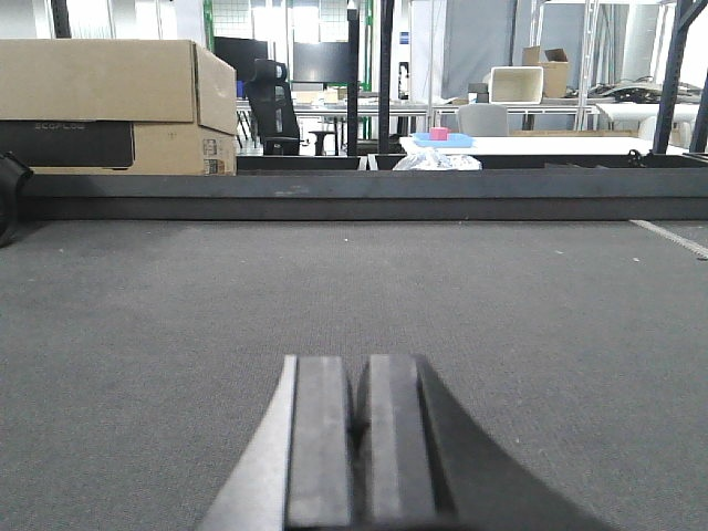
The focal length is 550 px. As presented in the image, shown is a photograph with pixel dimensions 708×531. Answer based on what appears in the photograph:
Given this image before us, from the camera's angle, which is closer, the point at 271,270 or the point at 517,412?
the point at 517,412

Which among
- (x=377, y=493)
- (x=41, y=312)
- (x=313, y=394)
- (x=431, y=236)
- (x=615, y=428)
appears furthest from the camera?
(x=431, y=236)

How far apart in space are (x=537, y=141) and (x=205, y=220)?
1653mm

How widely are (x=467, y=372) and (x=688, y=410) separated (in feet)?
0.515

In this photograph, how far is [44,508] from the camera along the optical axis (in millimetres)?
310

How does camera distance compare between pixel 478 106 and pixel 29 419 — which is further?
pixel 478 106

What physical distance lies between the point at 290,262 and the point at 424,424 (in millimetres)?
626

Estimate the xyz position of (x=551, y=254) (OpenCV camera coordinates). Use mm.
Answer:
(266, 8, 740)

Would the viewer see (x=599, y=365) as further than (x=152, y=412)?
Yes

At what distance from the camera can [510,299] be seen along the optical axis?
596mm

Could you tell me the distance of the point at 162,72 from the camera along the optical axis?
87.4 centimetres

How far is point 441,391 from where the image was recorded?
102 millimetres

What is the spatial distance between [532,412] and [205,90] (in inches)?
29.21

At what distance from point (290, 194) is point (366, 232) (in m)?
0.149

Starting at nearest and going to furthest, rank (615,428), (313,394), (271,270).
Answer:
(313,394) < (615,428) < (271,270)

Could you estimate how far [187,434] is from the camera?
0.373 meters

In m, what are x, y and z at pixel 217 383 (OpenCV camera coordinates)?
(-0.106, 0.105, 0.434)

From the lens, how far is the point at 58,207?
3.002 feet

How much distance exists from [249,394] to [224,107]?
27.31 inches

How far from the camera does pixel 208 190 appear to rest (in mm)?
895

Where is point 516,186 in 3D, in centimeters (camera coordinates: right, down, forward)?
(26.5, -10.1, 89.5)

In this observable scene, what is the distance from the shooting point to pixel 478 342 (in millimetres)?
499

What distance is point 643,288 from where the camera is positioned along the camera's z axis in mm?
624
